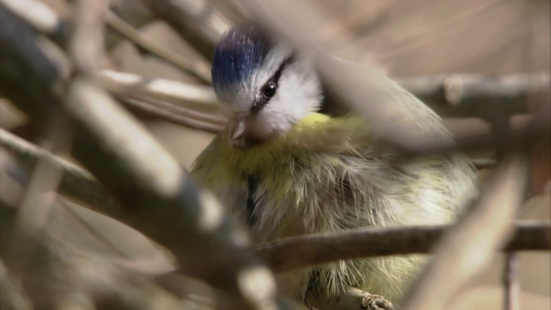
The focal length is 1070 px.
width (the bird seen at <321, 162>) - 6.2 centimeters.
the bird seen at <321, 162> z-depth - 23.1 centimeters.
